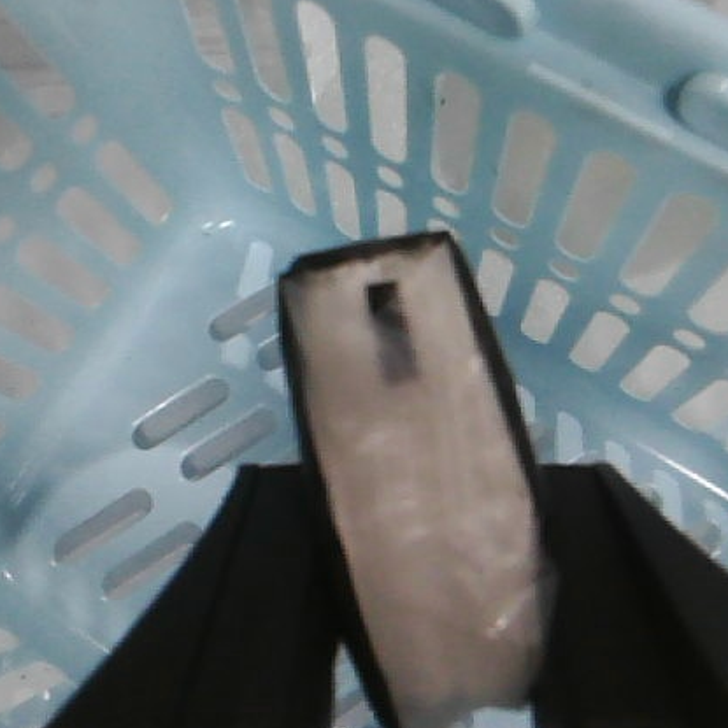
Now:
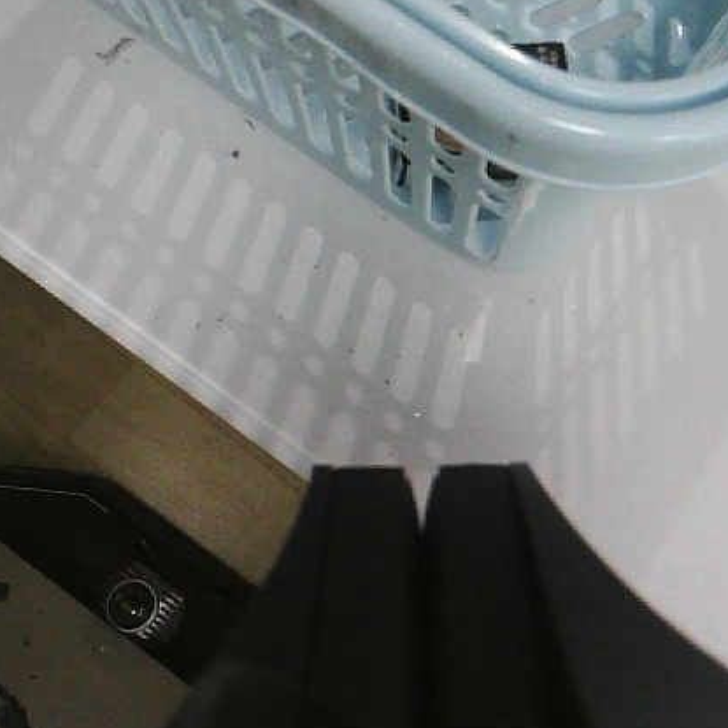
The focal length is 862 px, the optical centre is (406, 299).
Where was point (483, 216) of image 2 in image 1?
out of view
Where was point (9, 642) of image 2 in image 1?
out of view
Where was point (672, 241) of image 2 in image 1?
out of view
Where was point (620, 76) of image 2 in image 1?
hidden
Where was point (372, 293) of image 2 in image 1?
out of view
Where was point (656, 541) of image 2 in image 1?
out of view
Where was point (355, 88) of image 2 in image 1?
out of view
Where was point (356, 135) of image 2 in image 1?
out of view
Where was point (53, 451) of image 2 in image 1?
hidden
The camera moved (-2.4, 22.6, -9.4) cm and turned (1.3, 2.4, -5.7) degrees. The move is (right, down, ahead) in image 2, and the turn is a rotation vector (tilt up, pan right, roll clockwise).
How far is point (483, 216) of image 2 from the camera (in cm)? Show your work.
Match in image 1: out of view, so can't triangulate
Estimated depth ~ 33.3 cm
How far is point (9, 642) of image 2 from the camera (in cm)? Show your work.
Match in image 1: out of view, so can't triangulate
Estimated depth ~ 80.7 cm
